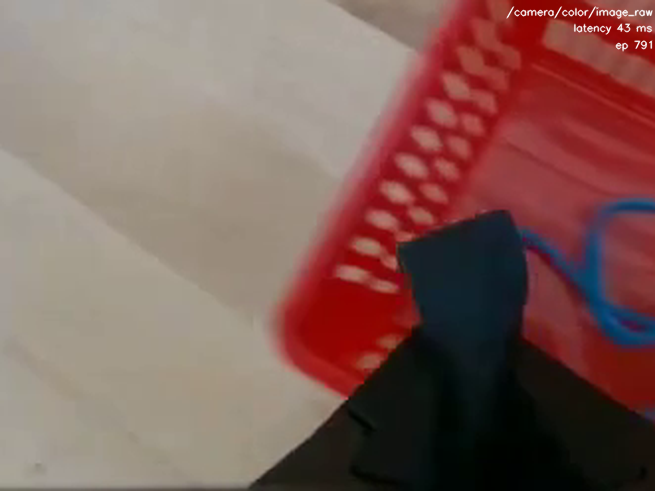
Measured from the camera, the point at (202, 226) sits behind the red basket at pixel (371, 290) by 46 millimetres.
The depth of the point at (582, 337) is 170 millimetres.
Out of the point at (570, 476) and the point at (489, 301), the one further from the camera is the point at (489, 301).
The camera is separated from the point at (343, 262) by 136 millimetres.
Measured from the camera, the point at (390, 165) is 134 millimetres away.
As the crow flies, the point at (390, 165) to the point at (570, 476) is 81 millimetres.
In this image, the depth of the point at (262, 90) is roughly 199 millimetres.
